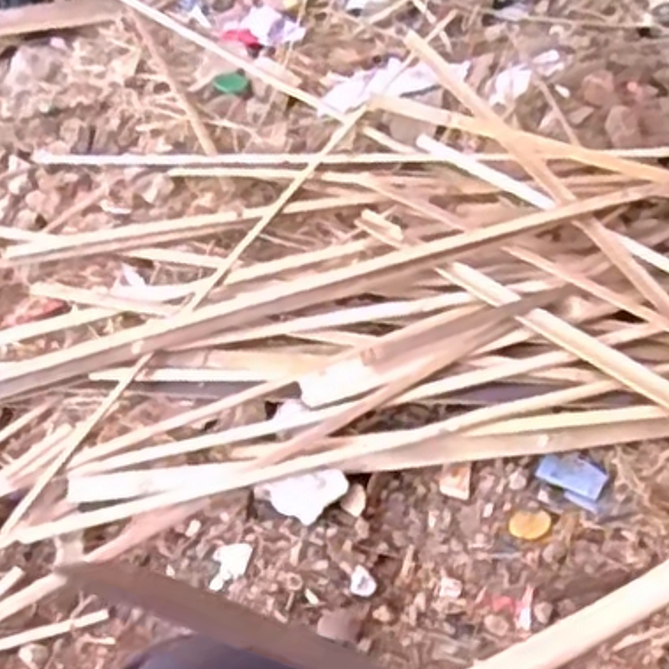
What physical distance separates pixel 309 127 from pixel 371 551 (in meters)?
0.582

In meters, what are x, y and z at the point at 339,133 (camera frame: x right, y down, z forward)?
(0.009, -0.230, 1.220)

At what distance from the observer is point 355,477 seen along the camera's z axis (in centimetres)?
94.5

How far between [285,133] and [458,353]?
45.7 cm

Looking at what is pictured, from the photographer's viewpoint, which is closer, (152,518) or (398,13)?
(152,518)

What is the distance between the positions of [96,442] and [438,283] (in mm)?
369

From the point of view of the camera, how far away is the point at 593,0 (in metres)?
1.389

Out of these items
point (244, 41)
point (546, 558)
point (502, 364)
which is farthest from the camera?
point (244, 41)

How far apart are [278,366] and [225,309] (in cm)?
9.5

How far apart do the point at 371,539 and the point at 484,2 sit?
31.97 inches

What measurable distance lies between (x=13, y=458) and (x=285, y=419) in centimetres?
27.8

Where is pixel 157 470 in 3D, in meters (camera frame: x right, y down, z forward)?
(-0.168, 0.132, 0.996)

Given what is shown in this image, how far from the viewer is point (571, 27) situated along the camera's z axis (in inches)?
53.03

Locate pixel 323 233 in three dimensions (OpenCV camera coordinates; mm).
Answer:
(-10, -108, 1150)

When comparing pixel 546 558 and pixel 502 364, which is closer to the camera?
pixel 546 558

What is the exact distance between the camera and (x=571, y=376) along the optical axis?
94.5cm

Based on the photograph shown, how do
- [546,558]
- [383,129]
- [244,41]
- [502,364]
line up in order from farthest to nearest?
[244,41], [383,129], [502,364], [546,558]

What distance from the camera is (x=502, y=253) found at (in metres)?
1.028

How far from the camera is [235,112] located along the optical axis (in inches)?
52.18

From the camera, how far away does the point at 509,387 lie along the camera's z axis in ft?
3.144

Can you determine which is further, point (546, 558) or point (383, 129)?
point (383, 129)

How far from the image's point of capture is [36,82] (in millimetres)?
1439

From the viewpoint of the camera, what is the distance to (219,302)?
1.072 metres
